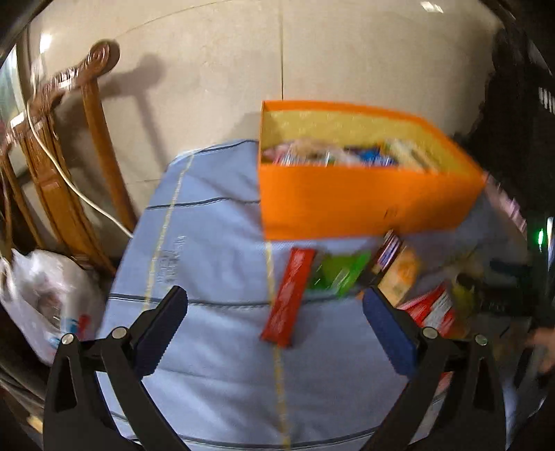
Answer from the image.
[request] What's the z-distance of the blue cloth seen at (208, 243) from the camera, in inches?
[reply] Maybe 10.8 inches.
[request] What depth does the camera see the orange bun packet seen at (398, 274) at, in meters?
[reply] Its depth is about 0.218 meters.
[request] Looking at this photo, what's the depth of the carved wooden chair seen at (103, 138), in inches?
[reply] 9.8 inches.
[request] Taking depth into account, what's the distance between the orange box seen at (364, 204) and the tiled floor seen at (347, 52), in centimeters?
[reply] About 30.7 centimeters.
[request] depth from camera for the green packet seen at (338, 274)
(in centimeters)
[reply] That's 21.2 centimeters.
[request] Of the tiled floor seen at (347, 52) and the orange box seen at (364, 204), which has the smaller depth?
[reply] It looks like the orange box is nearer.
